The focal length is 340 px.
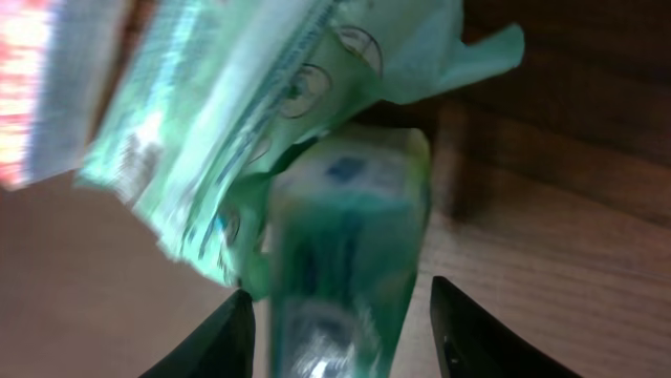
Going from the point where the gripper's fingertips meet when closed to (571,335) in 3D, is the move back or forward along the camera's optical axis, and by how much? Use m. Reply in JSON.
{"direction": "forward", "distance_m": 0.019}

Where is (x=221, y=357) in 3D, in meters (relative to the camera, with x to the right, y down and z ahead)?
(-0.023, 0.035, 0.070)

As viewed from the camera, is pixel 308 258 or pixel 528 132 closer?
pixel 308 258

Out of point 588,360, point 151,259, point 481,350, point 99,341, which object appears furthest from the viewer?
point 99,341

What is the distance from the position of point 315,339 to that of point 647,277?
10.3cm

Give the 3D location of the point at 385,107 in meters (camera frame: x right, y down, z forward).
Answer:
(0.015, -0.023, 0.097)

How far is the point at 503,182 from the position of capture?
0.099 m

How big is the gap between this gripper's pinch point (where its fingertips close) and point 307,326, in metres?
0.028

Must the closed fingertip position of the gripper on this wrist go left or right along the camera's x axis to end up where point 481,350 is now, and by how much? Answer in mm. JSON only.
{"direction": "right", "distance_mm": 29}

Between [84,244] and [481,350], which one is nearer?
[481,350]

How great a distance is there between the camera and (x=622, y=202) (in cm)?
9.4

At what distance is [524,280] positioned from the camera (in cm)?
11.0

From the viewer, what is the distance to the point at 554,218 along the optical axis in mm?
100

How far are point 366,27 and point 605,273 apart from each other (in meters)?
0.102

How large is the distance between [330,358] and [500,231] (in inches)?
2.68

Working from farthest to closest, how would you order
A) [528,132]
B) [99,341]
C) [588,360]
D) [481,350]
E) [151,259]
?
[99,341] > [151,259] > [588,360] > [528,132] > [481,350]

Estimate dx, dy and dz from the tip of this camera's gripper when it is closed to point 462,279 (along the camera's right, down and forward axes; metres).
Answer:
(0.044, -0.004, 0.020)

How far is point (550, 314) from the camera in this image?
113mm

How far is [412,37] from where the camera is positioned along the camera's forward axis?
8.3cm

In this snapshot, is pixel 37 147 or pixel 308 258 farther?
pixel 37 147

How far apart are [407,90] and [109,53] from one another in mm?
90

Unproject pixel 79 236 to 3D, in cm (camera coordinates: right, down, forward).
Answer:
(-11.3, 2.2, 15.0)

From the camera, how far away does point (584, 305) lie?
10.9 centimetres

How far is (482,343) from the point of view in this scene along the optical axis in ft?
0.215

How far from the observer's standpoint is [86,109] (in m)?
0.109
